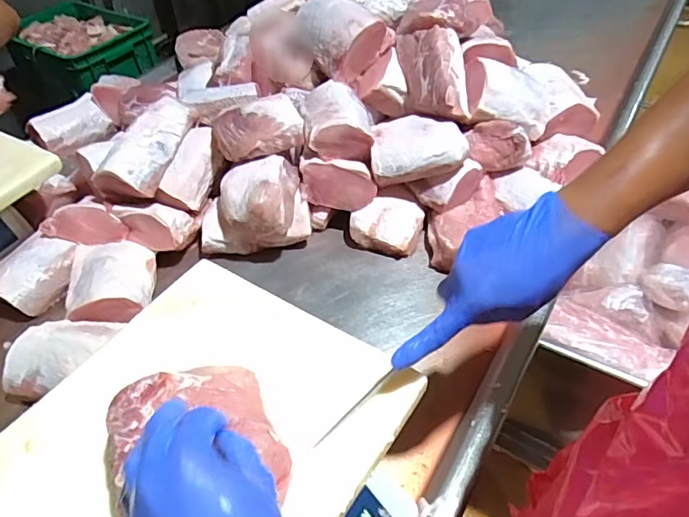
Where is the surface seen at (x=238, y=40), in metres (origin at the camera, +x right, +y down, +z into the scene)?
(-0.222, -0.455, 1.056)

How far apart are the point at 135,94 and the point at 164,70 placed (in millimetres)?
306

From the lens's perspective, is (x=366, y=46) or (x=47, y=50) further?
(x=47, y=50)

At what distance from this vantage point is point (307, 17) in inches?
35.00

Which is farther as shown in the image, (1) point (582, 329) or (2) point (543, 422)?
(2) point (543, 422)

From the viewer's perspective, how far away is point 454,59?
32.35 inches

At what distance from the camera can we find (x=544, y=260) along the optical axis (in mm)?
390

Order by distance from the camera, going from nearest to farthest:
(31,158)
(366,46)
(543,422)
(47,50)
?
(31,158)
(366,46)
(543,422)
(47,50)

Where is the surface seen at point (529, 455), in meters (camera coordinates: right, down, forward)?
(0.412, 0.439, 1.126)

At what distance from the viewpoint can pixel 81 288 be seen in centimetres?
74.3

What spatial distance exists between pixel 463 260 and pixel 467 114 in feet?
1.482

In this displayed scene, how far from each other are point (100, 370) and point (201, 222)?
400mm

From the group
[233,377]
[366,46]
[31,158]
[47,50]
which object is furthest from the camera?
[47,50]

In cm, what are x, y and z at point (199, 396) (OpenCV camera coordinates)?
(-12.0, 11.4, 41.5)

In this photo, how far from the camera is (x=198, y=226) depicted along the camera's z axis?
86.6 centimetres

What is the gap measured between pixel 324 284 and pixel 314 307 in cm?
4.7

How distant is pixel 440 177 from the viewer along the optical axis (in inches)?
32.12

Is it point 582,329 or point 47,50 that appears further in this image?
point 47,50

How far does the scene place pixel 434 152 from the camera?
789mm

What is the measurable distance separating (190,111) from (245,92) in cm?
10.7

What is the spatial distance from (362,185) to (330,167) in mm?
58

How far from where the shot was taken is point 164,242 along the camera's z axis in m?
0.823

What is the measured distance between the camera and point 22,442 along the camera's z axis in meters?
0.461
